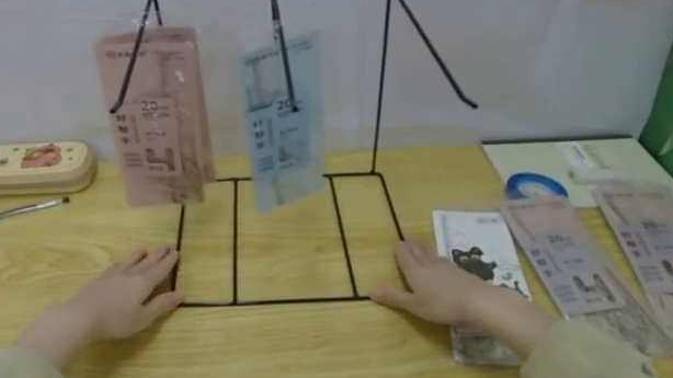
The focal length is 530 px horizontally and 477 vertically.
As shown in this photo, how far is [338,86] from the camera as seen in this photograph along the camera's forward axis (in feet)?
2.252

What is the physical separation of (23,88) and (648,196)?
78.2 centimetres

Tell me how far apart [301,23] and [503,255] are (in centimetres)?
37.0

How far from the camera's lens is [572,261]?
0.610m

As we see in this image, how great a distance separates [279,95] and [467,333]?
12.11 inches

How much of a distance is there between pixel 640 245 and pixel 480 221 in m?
0.165

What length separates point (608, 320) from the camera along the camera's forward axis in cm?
56.1

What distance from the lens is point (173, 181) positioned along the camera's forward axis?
21.48 inches

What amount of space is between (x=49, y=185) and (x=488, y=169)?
22.09 inches

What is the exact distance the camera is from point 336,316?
0.545m

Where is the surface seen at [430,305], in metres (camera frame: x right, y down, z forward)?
(0.081, 0.114, 0.499)

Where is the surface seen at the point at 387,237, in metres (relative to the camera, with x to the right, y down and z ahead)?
(0.056, 0.060, 0.633)

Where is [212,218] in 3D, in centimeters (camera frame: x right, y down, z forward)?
(-14.9, 3.8, 62.7)

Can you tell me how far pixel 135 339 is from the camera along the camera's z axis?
496 millimetres

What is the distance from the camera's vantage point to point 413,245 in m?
0.618

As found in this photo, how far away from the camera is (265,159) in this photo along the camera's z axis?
0.526 meters

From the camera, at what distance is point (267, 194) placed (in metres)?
0.574

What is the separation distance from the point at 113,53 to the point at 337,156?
36.0 cm
